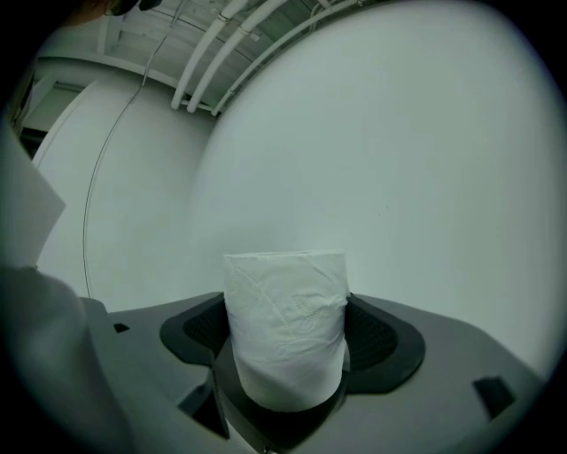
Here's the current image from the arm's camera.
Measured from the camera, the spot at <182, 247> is 29 inches away.
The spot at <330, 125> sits 6 inches from the camera.
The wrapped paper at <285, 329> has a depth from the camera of 2 inches.
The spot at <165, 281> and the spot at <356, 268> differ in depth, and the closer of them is the spot at <356, 268>.
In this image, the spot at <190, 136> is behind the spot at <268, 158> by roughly 30 inches.
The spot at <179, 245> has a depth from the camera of 34 inches.
